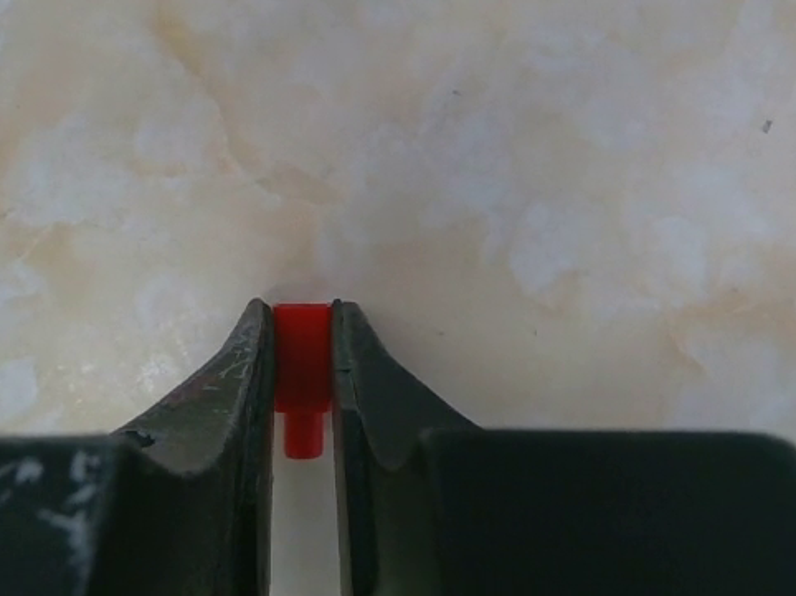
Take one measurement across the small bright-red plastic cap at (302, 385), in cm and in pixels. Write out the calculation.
Real size: about 3.4 cm
Opposite edges: (302, 304), (302, 458)
Apparent size = 458 - 304 = 154 px
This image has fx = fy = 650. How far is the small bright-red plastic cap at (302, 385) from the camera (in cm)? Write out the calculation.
Distance = focal length * real size / apparent size = 650 * 3.4 / 154 = 14.4 cm
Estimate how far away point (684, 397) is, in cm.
15.5
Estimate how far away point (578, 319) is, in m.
0.154
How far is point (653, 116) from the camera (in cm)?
15.8
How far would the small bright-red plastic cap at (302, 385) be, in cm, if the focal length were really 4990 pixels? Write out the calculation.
Distance = focal length * real size / apparent size = 4990 * 3.4 / 154 = 110.2 cm
